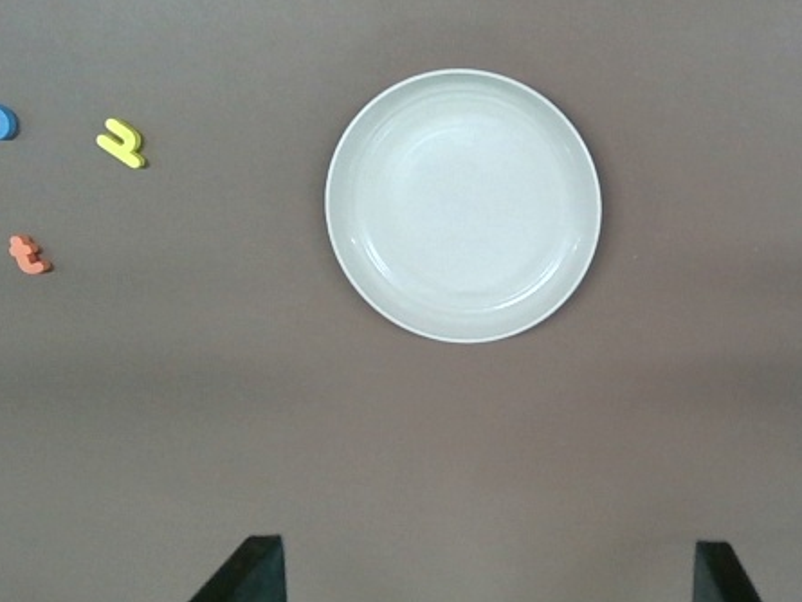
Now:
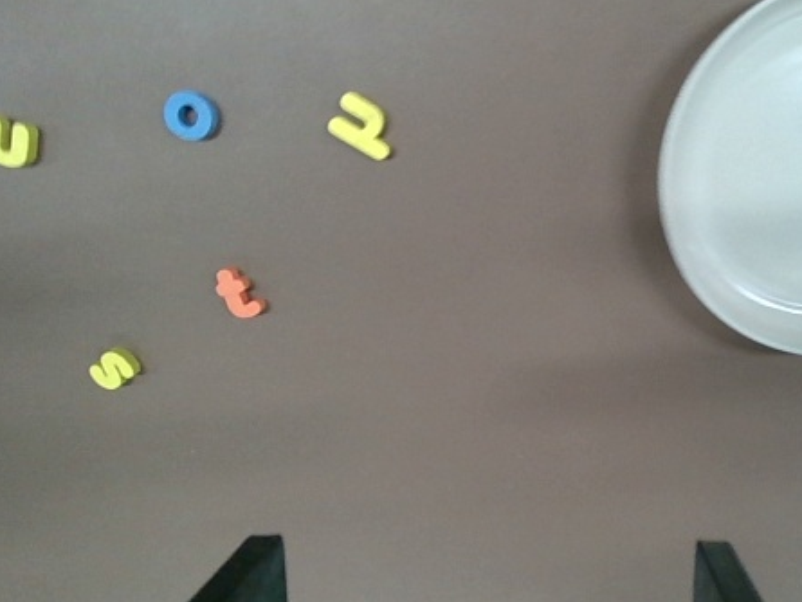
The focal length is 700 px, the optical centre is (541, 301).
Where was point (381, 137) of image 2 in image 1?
[136, 152]
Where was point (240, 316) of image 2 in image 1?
[28, 272]
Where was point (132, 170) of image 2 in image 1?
out of view
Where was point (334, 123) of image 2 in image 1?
[100, 138]
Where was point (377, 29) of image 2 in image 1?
[134, 75]
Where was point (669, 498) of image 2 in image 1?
[354, 441]
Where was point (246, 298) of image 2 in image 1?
[33, 259]
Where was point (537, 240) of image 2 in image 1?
[251, 237]
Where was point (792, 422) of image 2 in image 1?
[444, 391]
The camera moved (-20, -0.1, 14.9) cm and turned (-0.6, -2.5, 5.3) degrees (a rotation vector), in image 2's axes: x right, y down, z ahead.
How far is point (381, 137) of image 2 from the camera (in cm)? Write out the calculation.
Match in image 1: (136, 152)
Lens distortion: small
Corrected for the turn = (136, 152) rotated by (0.6, 2.5, -5.3) degrees = (163, 184)
Disparity in x = 163 − 381 = -218 px
Pixels from centre = 163 − 541 = -378 px
Depth = (focal length × move right − pixels from centre × move ahead) ÷ disparity = (700 × (-20) − (-378) × 14.9) ÷ (-218) = (-14000 − (-5632.2)) ÷ (-218) = -8367.8 ÷ (-218) = 38.4 cm
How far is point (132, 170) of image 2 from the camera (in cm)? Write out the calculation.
Match in image 1: out of view, so can't triangulate
Estimated depth ≈ 38.0 cm
